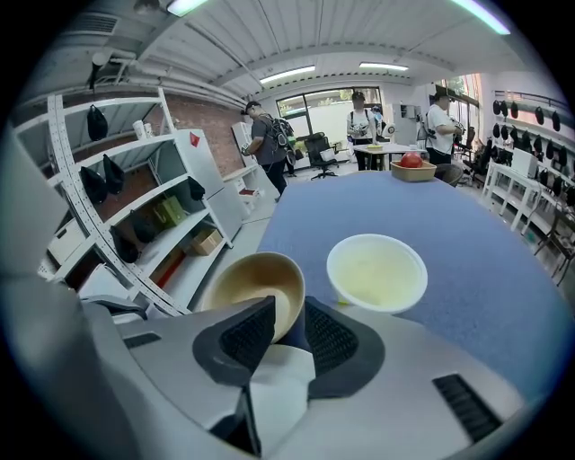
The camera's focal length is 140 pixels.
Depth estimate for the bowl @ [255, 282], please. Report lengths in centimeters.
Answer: 19.0 cm.
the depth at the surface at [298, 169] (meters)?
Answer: 4.345 m.
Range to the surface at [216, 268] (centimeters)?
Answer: 146.2 cm.
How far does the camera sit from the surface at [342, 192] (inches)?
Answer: 16.1 in.
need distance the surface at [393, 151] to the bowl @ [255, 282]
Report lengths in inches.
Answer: 67.9 in.
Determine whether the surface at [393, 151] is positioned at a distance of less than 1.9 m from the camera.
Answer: Yes.
